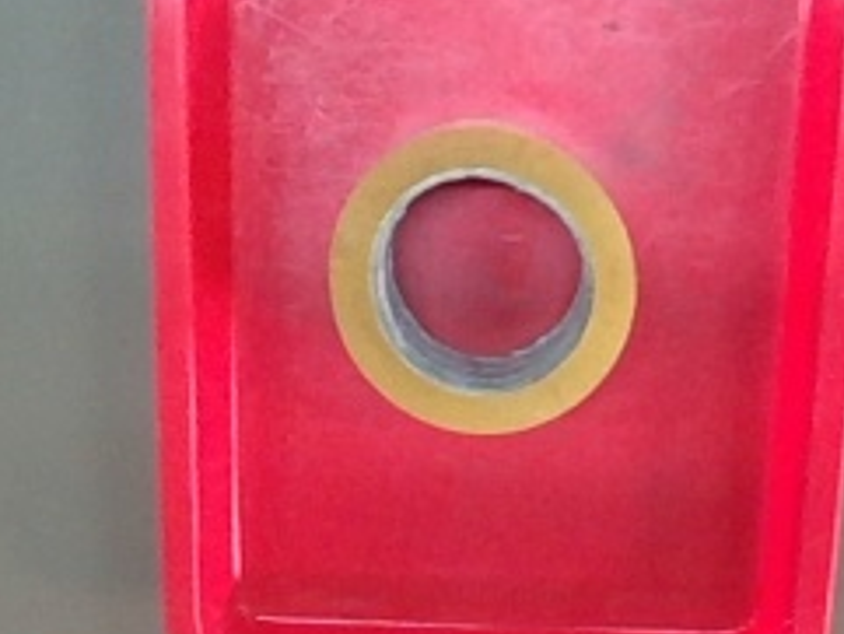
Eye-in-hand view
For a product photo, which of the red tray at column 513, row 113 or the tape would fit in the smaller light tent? the tape
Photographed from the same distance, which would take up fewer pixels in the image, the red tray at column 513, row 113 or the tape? the tape
